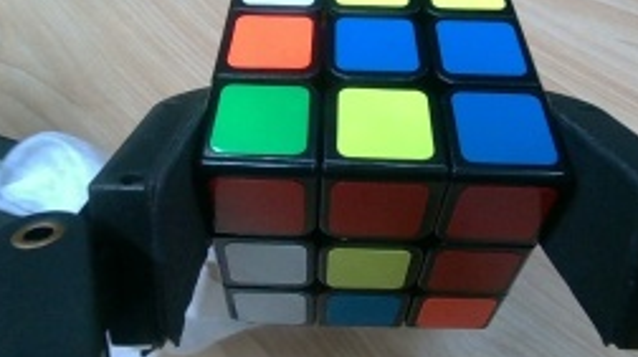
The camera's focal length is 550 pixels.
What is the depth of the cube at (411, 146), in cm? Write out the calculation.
Real span ≈ 5.3 cm
Opposite edges: (204, 141), (569, 150)
Span in the image = √((569 − 204)² + (150 − 141)²) = 365 px
Depth = focal length × real span / span in the image = 550 × 5.3 / 365 = 8.0 cm
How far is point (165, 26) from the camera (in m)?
0.275
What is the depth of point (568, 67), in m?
0.240
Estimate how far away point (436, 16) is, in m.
0.097
